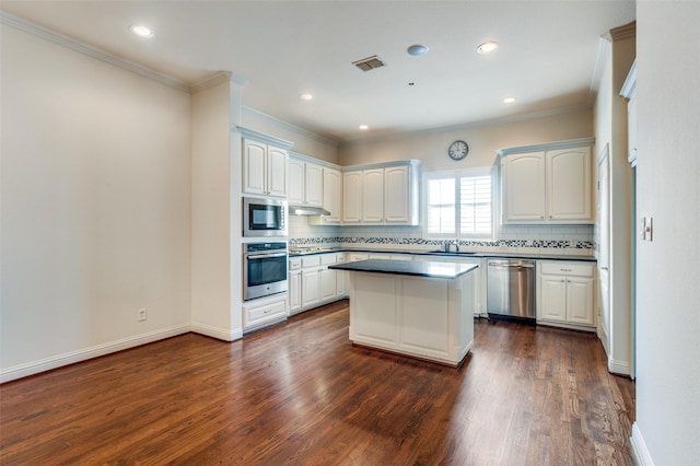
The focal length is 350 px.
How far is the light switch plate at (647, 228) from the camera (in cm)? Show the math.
Endpoints: (647, 217), (647, 240)
True size ≈ 12.3 cm
Apparent size = 240 − 217 = 23 px
Distance = focal length × true size ÷ apparent size = 350 × 12.3 ÷ 23 = 187.2 cm
